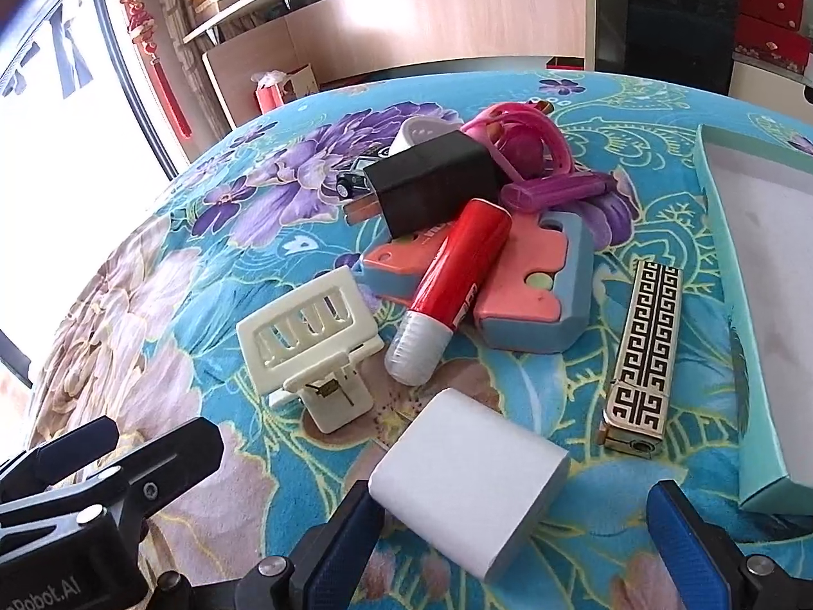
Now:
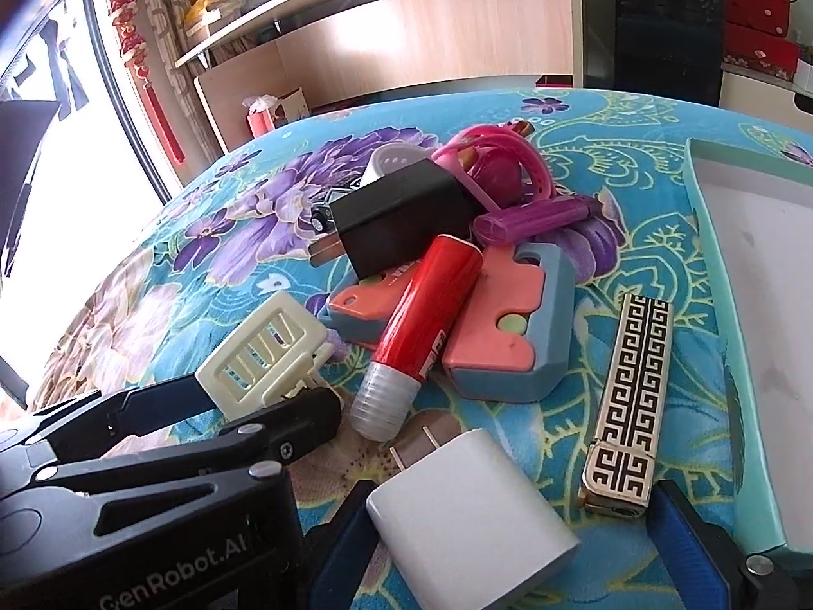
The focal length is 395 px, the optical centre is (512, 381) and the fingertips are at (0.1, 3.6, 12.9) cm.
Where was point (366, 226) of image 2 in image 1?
[399, 190]
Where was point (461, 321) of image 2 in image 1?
[492, 277]
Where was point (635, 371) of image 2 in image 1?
[648, 324]
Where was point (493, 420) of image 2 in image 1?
[519, 367]
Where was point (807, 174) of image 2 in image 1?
[812, 164]
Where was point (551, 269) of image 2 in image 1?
[573, 235]
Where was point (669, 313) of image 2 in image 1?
[679, 279]
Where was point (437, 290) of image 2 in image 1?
[471, 248]
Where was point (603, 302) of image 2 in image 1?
[619, 268]
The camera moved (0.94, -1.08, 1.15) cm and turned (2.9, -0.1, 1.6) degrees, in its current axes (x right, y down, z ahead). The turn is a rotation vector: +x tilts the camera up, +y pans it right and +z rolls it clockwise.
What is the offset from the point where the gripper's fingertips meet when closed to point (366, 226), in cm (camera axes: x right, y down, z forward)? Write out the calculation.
Match in image 1: (399, 190)
Lens distortion: too large to triangulate
Depth ~ 13.5 cm
Right of the camera ~ -5.6 cm
Down from the camera ~ -5.9 cm
From the fingertips = (right, down, depth) - fingertips = (-5.6, -5.9, 13.5) - (0.1, 3.6, 12.9) = (-5.7, -9.5, 0.6) cm
Between the fingers? no
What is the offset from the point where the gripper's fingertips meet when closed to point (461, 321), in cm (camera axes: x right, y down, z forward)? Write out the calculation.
Match in image 1: (492, 277)
Lens distortion: small
With the camera's turn undone = (492, 277) rotated by (-2.9, 0.1, -1.6) degrees = (490, 299)
Shift in x = 490 - 461 = 29 px
Pixels from centre = 490 - 512 = -22 px
Depth = (focal length * move right - pixels from centre * move ahead) / shift = (395 * 0.94 - (-22) * 1.15) / 29 = (371.3 - (-25.3)) / 29 = 396.6 / 29 = 13.7 cm
Right of the camera = (x - centre x) * depth / focal length = (461 - 512) * 13.7 / 395 = -1.8 cm
Down from the camera = (y - centre y) * depth / focal length = (321 - 381) * 13.7 / 395 = -2.1 cm
From the fingertips = (right, down, depth) - fingertips = (-1.8, -2.1, 13.7) - (0.1, 3.6, 12.9) = (-1.9, -5.7, 0.8) cm
Between the fingers? no
